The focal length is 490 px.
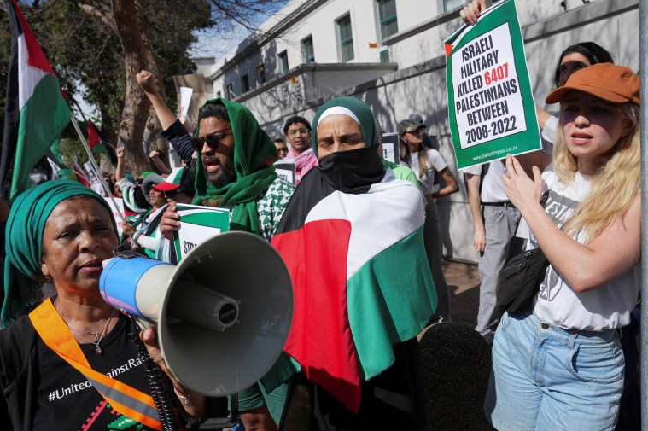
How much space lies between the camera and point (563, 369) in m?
1.72

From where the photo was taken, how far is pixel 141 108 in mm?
8581

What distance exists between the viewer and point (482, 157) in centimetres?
213

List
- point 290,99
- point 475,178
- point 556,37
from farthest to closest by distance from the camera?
point 290,99, point 556,37, point 475,178

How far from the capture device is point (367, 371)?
184 cm

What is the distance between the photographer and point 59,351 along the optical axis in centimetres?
162

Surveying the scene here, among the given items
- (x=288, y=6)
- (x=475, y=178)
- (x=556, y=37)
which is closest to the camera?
(x=475, y=178)

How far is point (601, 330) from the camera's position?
1.68 m

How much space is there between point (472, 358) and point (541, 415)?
1.18 metres

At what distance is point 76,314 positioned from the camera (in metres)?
1.73

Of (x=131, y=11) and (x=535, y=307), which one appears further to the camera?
(x=131, y=11)

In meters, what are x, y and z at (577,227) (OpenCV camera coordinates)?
(0.87, 0.04, 1.68)

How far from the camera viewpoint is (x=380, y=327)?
187 centimetres

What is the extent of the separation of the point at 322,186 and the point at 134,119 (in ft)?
24.3

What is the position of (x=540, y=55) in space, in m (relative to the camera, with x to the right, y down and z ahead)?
(2.39, -1.77, 5.37)

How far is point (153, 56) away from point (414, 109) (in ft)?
17.3

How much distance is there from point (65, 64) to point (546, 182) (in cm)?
1871

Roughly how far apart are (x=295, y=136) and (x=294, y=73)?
7759 mm

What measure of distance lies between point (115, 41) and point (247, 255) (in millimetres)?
17668

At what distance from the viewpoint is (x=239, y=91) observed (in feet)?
73.3

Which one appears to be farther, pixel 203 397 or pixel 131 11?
pixel 131 11

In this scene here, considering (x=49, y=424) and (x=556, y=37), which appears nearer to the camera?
(x=49, y=424)

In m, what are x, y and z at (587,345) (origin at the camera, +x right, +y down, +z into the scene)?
(0.92, 0.45, 1.69)
